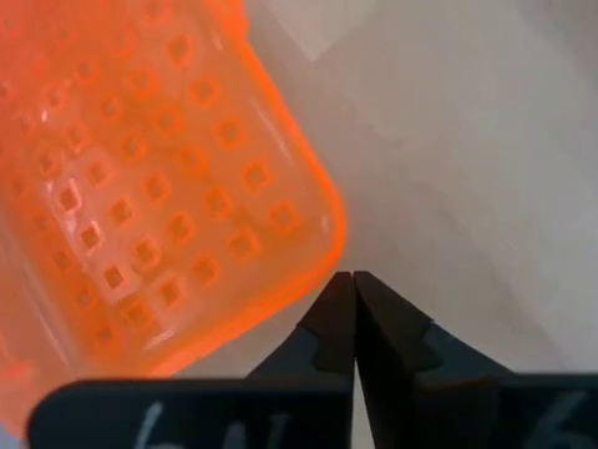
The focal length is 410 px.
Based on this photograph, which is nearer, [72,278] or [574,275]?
[574,275]

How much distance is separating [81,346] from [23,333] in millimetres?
26

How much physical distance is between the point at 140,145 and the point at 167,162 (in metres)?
0.013

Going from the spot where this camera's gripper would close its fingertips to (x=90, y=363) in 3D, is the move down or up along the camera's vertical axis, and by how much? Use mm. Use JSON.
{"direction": "down", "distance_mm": 33}

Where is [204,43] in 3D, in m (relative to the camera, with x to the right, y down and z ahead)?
(-0.034, -0.066, 0.149)

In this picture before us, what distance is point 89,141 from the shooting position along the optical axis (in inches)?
6.11

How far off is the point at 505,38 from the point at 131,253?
153mm

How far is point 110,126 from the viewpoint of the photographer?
154mm

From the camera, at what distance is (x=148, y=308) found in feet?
0.486

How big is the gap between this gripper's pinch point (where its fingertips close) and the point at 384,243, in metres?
0.039

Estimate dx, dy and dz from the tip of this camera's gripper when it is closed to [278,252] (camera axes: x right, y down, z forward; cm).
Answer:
(-2.3, -0.9, 3.4)

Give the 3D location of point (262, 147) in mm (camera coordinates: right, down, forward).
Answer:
(-13, -27, 145)

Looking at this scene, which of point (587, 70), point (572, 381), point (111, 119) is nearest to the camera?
point (572, 381)

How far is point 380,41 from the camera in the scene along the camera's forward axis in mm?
143

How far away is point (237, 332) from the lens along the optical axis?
0.486 ft

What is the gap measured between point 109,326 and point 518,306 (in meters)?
0.147

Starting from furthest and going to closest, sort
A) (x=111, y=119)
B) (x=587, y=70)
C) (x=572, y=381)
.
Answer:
(x=111, y=119), (x=587, y=70), (x=572, y=381)

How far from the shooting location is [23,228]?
0.161 metres

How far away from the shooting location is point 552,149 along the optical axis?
0.134 m

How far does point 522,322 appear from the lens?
136 mm

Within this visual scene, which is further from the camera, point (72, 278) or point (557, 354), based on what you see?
point (72, 278)

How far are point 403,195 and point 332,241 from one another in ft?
0.098

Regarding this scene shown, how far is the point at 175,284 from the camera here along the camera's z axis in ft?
0.481

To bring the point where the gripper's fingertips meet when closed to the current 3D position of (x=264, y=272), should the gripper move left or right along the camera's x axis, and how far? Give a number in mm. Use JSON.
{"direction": "left", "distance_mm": 28}

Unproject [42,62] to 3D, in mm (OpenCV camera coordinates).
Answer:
(-97, -62, 158)

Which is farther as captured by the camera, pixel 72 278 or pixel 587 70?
pixel 72 278

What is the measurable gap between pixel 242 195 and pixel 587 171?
4.70 inches
